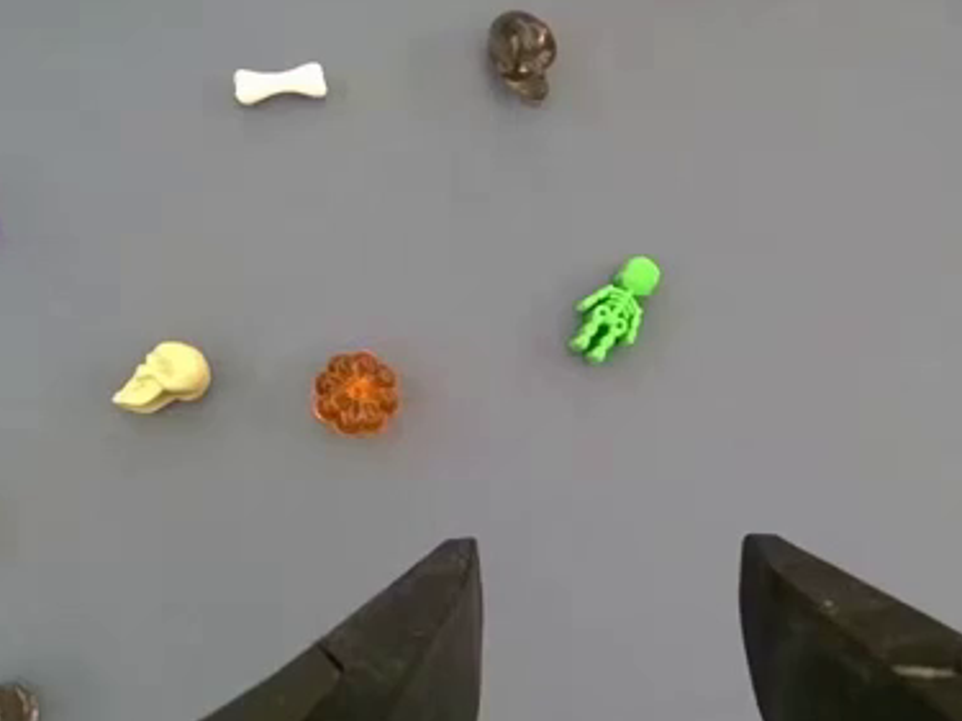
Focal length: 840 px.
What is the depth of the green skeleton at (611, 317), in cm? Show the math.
Actual size ≈ 3.6 cm
Edge pixels: (572, 352), (660, 274)
Apparent size = √((660 - 572)² + (352 - 274)²) = 118 px
Depth = focal length × actual size / apparent size = 840 × 3.6 / 118 = 25.6 cm
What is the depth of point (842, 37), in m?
0.283
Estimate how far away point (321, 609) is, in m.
0.231
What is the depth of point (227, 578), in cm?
22.6
